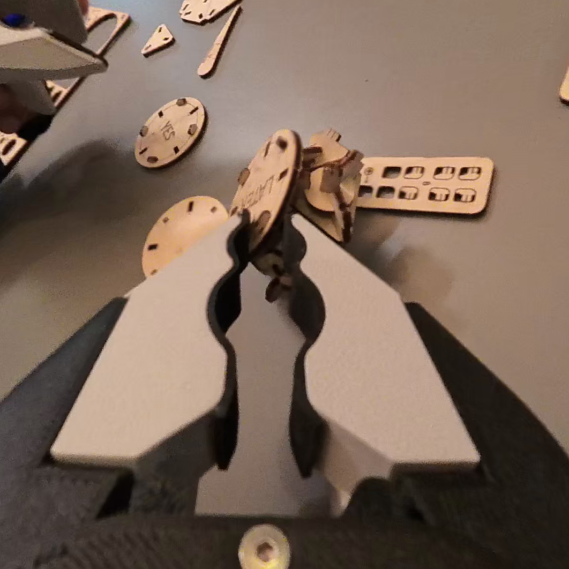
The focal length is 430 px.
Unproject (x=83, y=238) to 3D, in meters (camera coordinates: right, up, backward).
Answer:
(-0.124, 0.029, -0.258)

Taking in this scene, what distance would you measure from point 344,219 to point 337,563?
0.102 m

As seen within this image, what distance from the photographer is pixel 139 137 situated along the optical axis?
0.269 meters

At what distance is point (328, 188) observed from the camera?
138 millimetres

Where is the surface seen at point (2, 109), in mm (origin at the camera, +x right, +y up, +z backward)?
(-164, 102, -236)

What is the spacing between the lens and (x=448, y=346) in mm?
85

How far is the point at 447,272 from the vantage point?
0.156 m

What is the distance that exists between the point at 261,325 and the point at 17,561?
0.428 feet

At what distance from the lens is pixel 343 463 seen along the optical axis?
0.073 metres

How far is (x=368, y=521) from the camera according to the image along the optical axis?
55mm

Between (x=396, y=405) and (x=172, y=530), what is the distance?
3.9cm

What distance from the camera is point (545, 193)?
0.498 feet

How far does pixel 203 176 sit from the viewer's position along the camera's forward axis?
232mm

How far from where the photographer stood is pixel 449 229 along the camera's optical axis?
162 millimetres

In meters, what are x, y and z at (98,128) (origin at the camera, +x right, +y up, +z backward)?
(-0.136, 0.114, -0.301)
